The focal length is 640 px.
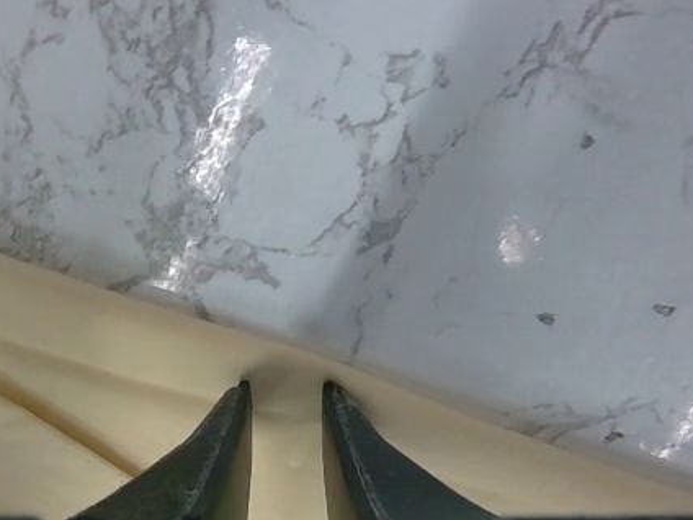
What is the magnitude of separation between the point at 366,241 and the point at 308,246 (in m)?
0.013

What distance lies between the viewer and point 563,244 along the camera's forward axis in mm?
134

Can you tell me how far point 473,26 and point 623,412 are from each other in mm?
88

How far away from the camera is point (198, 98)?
133 millimetres

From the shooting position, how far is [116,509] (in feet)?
0.253

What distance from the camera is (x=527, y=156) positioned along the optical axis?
12.9 cm

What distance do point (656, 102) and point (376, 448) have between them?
0.081m

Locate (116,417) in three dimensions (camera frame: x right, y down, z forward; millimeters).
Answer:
(-59, 41, 158)

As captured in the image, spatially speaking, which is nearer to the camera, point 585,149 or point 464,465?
point 585,149

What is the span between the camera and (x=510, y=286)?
0.452ft

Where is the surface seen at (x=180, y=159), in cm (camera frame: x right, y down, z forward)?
(-3.6, -2.2, 13.7)

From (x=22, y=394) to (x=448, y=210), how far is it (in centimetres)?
11.8

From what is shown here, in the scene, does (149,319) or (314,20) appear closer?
(314,20)

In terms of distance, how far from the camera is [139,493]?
84 mm

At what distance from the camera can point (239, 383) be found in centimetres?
14.9

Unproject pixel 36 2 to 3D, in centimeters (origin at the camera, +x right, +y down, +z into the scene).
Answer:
(-6.4, -5.3, 13.1)

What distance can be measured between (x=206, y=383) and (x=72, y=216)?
0.166ft

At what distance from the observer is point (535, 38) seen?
0.403ft

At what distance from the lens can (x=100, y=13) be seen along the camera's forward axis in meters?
0.130

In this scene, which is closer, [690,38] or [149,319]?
[690,38]

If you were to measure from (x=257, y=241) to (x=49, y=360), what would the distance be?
6.4cm
